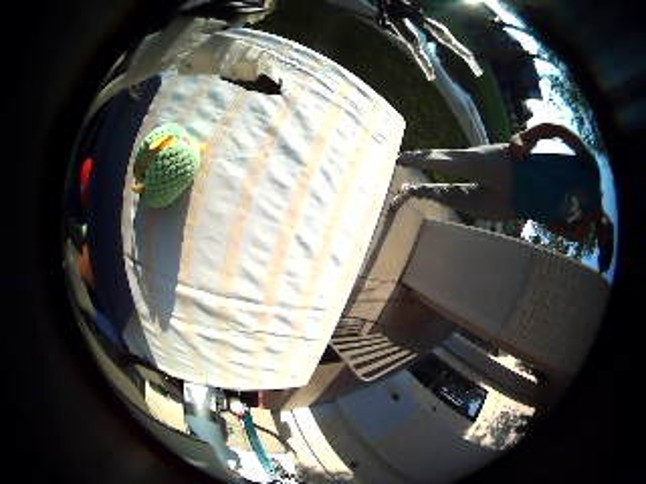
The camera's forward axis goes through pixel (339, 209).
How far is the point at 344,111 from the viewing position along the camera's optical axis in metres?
0.208

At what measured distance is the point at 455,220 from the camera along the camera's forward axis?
6.708 ft

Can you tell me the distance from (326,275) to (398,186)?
1.268 metres

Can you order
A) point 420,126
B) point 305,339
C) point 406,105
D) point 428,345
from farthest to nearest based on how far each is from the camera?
point 428,345 → point 420,126 → point 406,105 → point 305,339

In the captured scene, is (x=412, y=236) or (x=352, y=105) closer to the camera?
(x=352, y=105)

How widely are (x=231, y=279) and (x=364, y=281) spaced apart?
1266 millimetres

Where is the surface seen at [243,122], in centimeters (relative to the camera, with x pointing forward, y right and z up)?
(14.9, -11.7, 12.7)

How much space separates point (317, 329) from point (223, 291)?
190mm

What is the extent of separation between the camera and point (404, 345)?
2.217m

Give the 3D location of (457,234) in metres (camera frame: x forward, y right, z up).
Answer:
(1.240, 1.192, -0.123)

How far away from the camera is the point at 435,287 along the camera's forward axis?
126.9 cm

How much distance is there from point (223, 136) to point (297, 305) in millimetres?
271

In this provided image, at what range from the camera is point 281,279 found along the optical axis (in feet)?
0.690

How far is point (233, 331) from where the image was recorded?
18.1 centimetres

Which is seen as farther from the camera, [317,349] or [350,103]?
[317,349]

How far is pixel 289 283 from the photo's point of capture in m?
0.217

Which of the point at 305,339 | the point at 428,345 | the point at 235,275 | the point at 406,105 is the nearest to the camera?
the point at 235,275

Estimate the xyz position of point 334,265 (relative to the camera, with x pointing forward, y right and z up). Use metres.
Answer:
(0.250, -0.004, -0.072)

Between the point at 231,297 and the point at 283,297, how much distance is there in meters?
0.080

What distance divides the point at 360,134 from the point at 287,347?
1.363 ft

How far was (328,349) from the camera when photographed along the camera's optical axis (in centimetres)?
67.8

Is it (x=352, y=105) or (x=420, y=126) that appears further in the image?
(x=420, y=126)

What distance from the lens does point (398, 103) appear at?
1.123m
